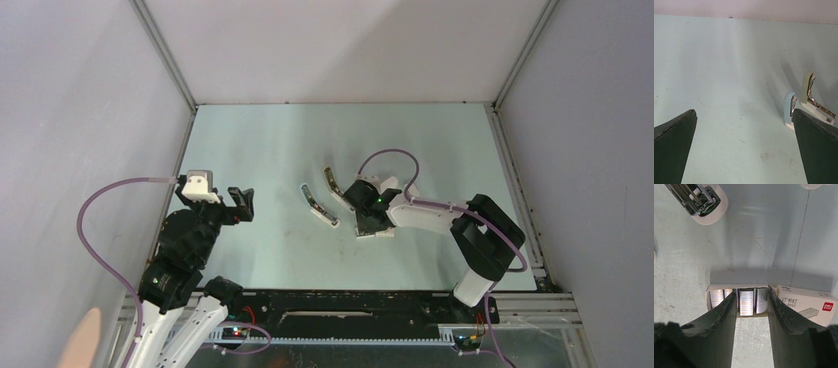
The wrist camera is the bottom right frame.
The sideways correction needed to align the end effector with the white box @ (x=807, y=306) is 0.05 metres to the right.
